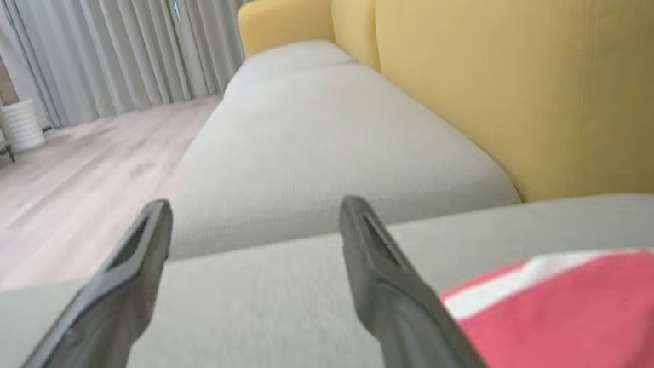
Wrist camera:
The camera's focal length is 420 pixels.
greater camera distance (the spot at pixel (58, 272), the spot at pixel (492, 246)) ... spot at pixel (58, 272)
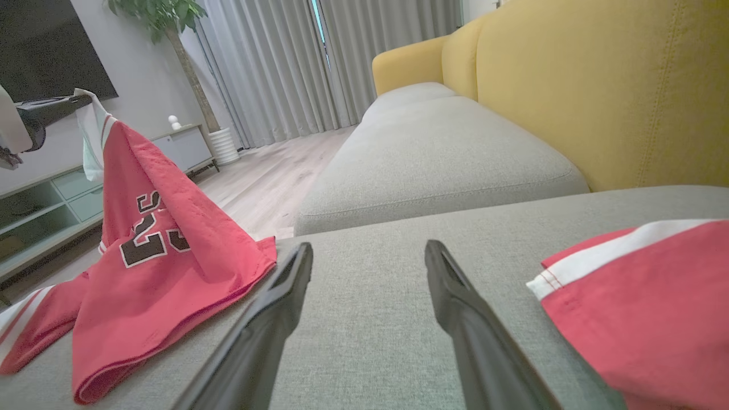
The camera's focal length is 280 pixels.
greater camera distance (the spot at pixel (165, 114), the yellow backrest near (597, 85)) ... spot at pixel (165, 114)
